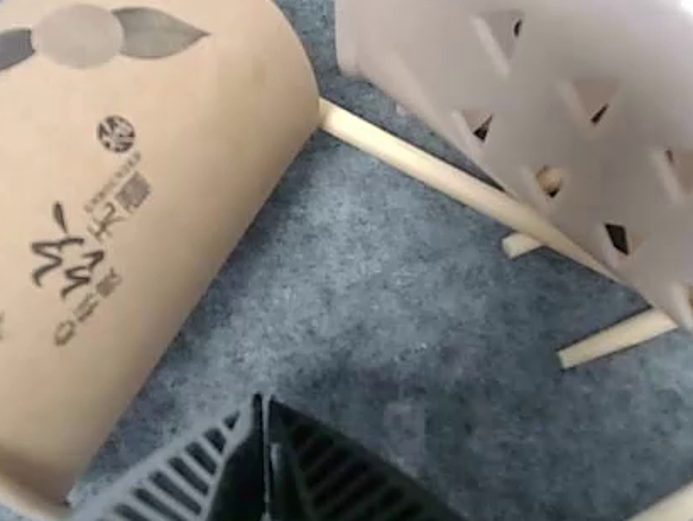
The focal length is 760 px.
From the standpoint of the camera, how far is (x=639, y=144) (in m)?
0.110

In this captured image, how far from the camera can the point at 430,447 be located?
15.0 cm

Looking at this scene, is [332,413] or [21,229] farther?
[332,413]

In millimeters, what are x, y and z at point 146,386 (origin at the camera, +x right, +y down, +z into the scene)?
(-41, 26, 155)

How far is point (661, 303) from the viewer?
142 mm

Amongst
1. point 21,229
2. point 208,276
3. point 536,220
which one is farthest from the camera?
point 536,220

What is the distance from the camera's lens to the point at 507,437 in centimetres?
15.0

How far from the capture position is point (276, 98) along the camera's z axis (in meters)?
0.132

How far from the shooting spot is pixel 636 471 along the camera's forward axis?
0.483 feet

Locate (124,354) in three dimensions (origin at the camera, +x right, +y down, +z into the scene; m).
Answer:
(-0.034, 0.014, 0.115)

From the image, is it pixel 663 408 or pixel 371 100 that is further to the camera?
pixel 371 100

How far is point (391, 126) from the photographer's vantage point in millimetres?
171

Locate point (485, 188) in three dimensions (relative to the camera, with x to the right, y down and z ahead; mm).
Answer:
(29, -15, 159)

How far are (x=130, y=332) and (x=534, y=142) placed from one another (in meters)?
0.073

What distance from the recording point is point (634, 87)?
101 mm

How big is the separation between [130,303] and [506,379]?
0.254 ft

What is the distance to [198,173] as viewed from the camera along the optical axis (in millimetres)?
122

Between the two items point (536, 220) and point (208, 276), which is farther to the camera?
point (536, 220)

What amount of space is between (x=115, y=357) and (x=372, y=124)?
84 mm

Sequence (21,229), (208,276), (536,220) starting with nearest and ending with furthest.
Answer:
(21,229) < (208,276) < (536,220)

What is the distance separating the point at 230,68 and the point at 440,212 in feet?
0.197

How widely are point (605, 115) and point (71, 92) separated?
77 mm
